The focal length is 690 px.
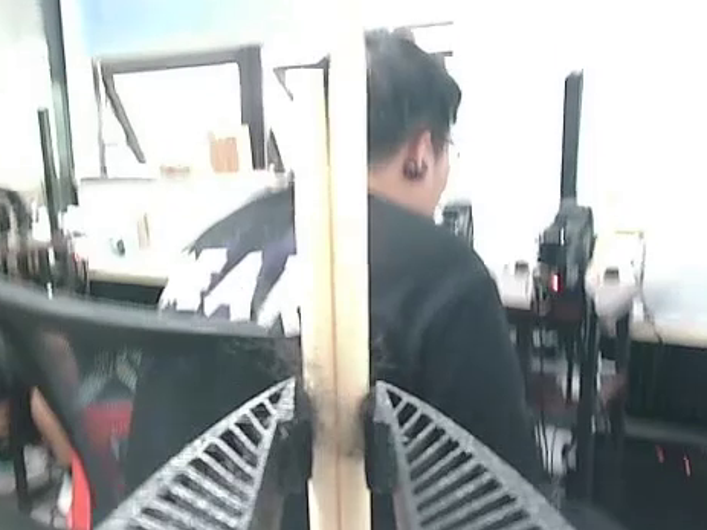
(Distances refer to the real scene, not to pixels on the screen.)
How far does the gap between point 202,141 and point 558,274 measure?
183.6 centimetres

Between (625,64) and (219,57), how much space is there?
1432mm

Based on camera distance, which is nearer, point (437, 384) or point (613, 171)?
point (437, 384)

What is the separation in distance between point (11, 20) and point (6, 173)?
1.904 feet

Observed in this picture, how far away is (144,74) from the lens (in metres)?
2.71

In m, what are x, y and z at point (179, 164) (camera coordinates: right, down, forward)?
(-0.659, -0.382, 2.693)

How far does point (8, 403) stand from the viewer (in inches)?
75.66

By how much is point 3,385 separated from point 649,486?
1639mm

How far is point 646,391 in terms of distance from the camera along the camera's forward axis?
4.924 feet

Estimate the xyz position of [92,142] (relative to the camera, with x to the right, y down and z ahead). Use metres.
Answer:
(-1.029, -0.482, 2.838)

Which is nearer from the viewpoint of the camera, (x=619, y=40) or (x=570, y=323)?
(x=570, y=323)

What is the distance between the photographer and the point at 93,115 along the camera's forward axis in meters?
2.83

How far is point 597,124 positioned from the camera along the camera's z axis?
1811mm

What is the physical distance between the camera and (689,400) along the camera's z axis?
1474 mm

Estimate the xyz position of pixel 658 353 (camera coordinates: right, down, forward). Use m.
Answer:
(0.673, 0.195, 1.473)

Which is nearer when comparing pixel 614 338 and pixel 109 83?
pixel 614 338

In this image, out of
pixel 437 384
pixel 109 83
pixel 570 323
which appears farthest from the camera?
pixel 109 83

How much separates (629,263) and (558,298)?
10.78 inches

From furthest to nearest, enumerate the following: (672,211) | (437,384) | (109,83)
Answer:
(109,83)
(672,211)
(437,384)

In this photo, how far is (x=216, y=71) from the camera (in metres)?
2.57

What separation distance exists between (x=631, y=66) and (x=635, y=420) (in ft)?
2.96

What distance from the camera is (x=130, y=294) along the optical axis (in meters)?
2.18

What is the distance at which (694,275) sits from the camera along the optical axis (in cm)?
173.0
